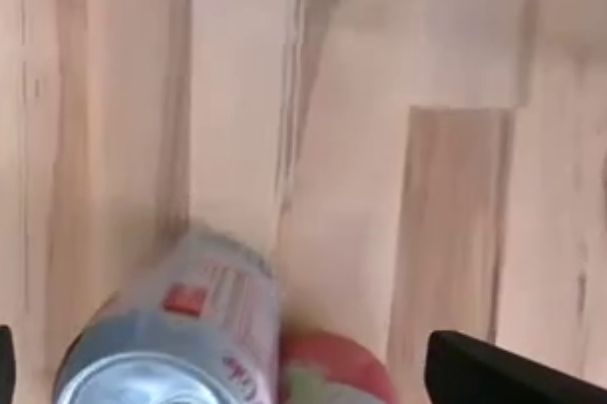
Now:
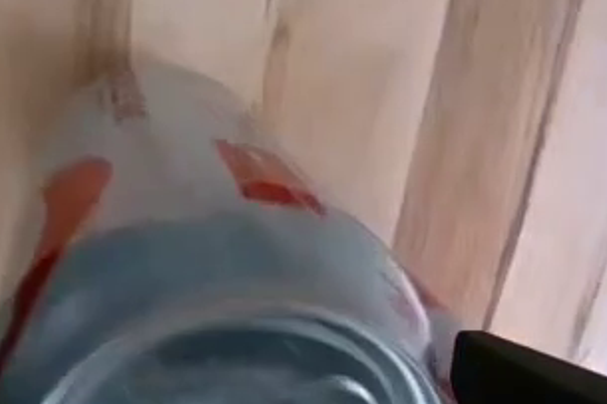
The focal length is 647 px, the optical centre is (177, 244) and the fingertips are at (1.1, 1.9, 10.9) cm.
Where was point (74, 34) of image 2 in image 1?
[156, 216]
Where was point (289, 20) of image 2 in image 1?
[291, 198]
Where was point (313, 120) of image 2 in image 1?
[315, 259]
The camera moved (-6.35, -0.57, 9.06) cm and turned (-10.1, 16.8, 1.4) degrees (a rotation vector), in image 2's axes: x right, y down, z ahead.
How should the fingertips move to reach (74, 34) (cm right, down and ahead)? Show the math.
In image 1: (156, 216)
Lens distortion: small
With the camera's turn undone = (156, 216) rotated by (10.1, -16.8, -1.4) degrees = (-47, 97)
Parallax in x = -47 − 74 = -121 px
Pixels from centre = -47 − 177 = -224 px
Depth = (focal length × move right − pixels from centre × move ahead) ÷ parallax = (647 × (-6.35) − (-224) × 9.06) ÷ (-121) = (-4108.45 − (-2029.44)) ÷ (-121) = -2079.01 ÷ (-121) = 17.2 cm
Right of the camera = (x − centre x) × depth ÷ focal length = (74 − 177) × 17.2 ÷ 647 = -2.7 cm
Down from the camera = (y − centre y) × depth ÷ focal length = (34 − 244) × 17.2 ÷ 647 = -5.6 cm
From the fingertips = (right, down, depth) − fingertips = (-2.7, -5.6, 17.2) − (1.1, 1.9, 10.9) = (-3.8, -7.5, 6.3) cm
If I closed now, would that point be between the fingertips? no
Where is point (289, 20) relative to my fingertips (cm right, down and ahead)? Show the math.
In image 1: (291, 198)
Lens distortion: small
With the camera's turn undone = (291, 198) rotated by (10.1, -16.8, -1.4) degrees = (97, 80)
Parallax in x = 97 − 289 = -192 px
Pixels from centre = 97 − 177 = -80 px
Depth = (focal length × move right − pixels from centre × move ahead) ÷ parallax = (647 × (-6.35) − (-80) × 9.06) ÷ (-192) = (-4108.45 − (-724.8)) ÷ (-192) = -3383.65 ÷ (-192) = 17.6 cm
Right of the camera = (x − centre x) × depth ÷ focal length = (289 − 177) × 17.6 ÷ 647 = 3.0 cm
Down from the camera = (y − centre y) × depth ÷ focal length = (20 − 244) × 17.6 ÷ 647 = -6.1 cm
From the fingertips = (right, down, depth) − fingertips = (3.0, -6.1, 17.6) − (1.1, 1.9, 10.9) = (1.9, -8.0, 6.7) cm
If I closed now, would that point be between the fingertips? no
